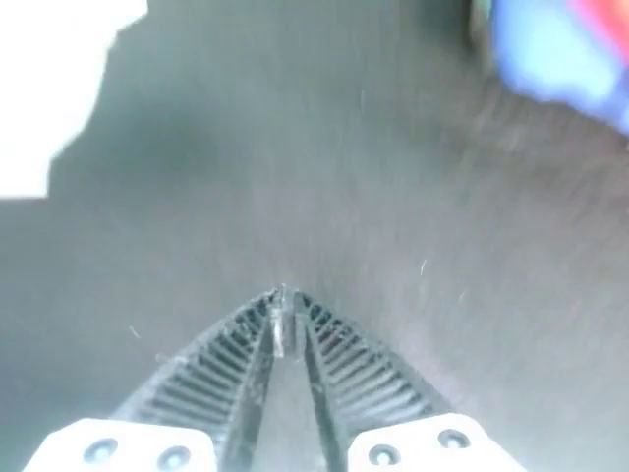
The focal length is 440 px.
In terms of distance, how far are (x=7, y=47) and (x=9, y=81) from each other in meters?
0.014

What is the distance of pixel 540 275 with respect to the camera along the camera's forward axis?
0.228m

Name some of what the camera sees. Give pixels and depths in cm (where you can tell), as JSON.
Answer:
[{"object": "white shirt", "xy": [49, 88], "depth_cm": 18.9}, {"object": "blue shirt", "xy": [550, 50]}]

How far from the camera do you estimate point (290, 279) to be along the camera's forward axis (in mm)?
209

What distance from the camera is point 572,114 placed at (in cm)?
22.7

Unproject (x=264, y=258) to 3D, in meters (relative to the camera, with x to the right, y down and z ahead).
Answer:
(-0.027, 0.010, 0.206)

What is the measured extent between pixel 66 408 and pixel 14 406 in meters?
0.022

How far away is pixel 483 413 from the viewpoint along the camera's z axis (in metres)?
0.227

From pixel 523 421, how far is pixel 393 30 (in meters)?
0.206

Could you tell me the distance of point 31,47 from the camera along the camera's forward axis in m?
0.187

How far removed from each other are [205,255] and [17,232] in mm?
79

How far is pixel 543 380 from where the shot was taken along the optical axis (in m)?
0.232

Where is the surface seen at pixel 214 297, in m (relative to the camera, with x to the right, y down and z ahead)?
(-0.050, 0.028, 0.204)

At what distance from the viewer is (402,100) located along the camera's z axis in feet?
0.693

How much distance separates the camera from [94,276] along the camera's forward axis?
19.6cm
